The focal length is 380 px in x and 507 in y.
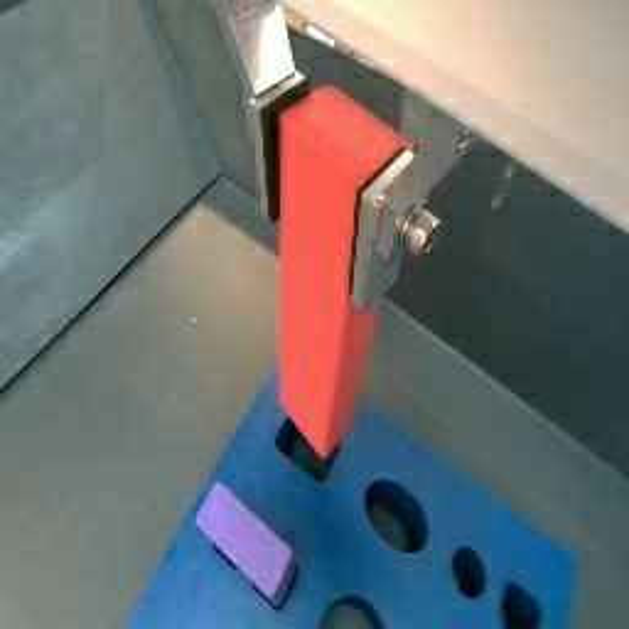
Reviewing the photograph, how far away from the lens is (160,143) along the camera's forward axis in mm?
437

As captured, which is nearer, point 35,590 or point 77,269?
point 35,590

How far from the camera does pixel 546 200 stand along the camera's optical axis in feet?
0.913

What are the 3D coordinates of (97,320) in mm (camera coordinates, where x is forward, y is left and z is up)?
(387, 213, -5)

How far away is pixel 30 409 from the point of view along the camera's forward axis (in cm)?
34.6

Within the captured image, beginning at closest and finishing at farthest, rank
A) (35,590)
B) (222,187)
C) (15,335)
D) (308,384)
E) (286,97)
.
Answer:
(286,97), (308,384), (35,590), (15,335), (222,187)

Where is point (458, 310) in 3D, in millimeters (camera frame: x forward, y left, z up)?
(354, -140, 2)

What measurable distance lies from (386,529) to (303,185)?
9.39 inches

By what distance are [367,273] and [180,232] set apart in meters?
0.358

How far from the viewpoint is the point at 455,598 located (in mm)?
238

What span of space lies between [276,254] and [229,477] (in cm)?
20.6

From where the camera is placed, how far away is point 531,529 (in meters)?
0.255

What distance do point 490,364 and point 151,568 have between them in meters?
0.316

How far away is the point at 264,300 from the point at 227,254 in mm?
65

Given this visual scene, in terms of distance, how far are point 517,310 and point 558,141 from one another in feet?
0.955

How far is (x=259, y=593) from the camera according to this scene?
0.238 metres

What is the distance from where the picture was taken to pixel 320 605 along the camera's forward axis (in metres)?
0.237

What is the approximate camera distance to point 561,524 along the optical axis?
30.3 cm

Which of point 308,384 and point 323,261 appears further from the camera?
point 308,384

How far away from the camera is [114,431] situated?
337 mm

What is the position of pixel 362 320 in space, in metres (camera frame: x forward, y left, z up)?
(0.165, -0.024, -0.002)

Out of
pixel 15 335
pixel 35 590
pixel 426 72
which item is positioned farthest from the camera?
pixel 15 335

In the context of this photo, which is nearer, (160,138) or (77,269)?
(77,269)
